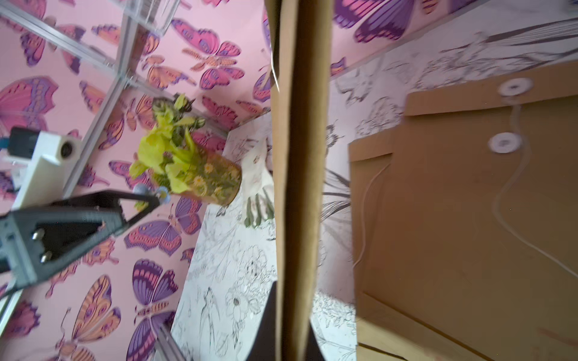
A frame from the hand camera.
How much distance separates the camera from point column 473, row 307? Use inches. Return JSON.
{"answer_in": 8.3}
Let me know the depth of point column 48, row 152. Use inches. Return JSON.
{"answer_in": 8.8}
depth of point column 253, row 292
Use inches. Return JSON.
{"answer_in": 17.7}
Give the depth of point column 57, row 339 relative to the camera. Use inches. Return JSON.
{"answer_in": 21.9}
